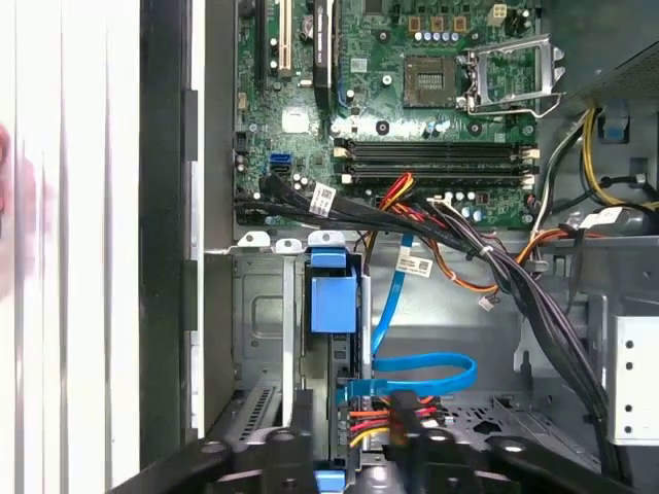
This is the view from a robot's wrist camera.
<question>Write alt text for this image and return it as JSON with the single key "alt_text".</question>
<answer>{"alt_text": "Overhead view into an open computer case with a green circuit board, cables and a dark gripper at the lower edge"}</answer>
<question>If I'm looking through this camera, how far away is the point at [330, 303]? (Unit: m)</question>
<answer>0.192 m</answer>
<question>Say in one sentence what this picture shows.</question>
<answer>It shows the inside of an open desktop computer case seen from above, with a green motherboard, bundled wires and part of a dark gripper at the bottom edge.</answer>
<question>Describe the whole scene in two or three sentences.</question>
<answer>An open metal computer case fills most of the view, with a green motherboard at the top and a metal bay area below it. Black, orange and yellow wires run across the case, along with a looped blue cable. A bright white ridged surface is on the left, and blurry dark gripper parts appear at the bottom.</answer>
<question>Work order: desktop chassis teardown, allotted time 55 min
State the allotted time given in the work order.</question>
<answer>55 min</answer>
